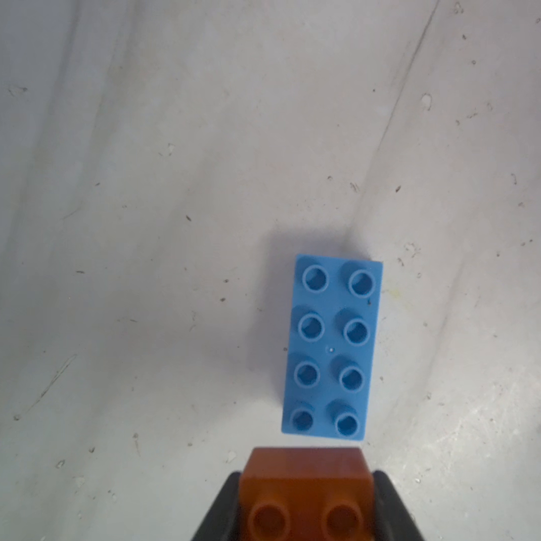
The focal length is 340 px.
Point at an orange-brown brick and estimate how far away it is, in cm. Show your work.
Position in the image: (306, 489)
Edge pixels: (239, 499), (373, 499)
Span in pixels = 373 − 239 = 134 px
True span ≈ 3.1 cm
Depth = focal length × true span / span in pixels = 340 × 3.1 / 134 = 7.9 cm
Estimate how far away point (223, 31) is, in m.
0.132
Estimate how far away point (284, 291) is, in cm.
14.2
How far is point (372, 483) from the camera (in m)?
0.079
